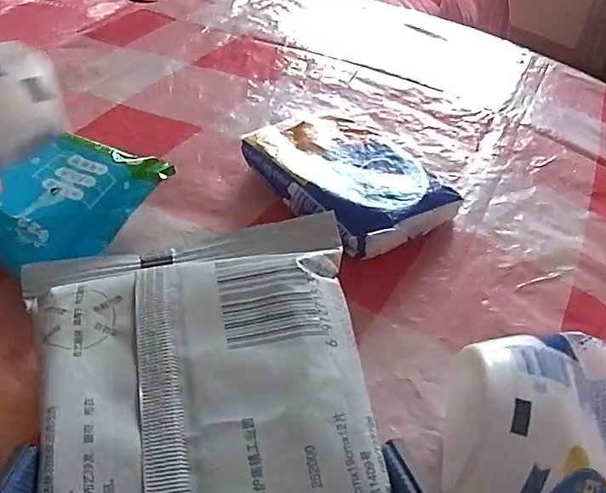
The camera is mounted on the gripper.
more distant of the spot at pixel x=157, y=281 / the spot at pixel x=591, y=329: The spot at pixel x=591, y=329
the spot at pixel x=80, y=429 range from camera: 10.3 centimetres
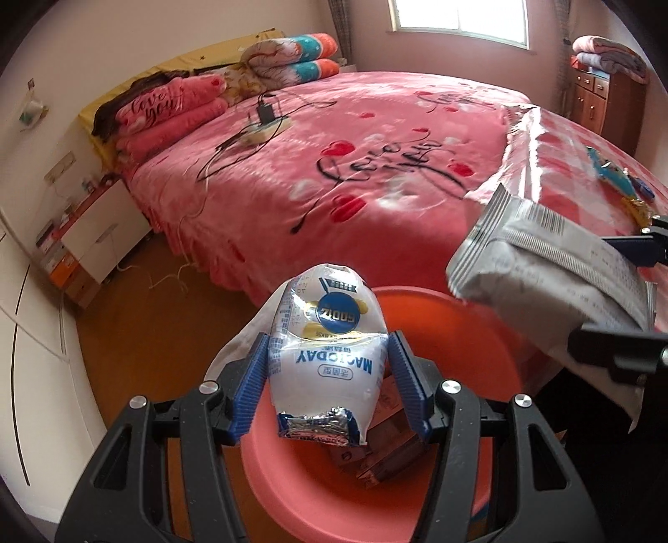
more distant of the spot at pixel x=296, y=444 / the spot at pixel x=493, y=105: The spot at pixel x=493, y=105
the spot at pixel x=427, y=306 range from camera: 21.5 centimetres
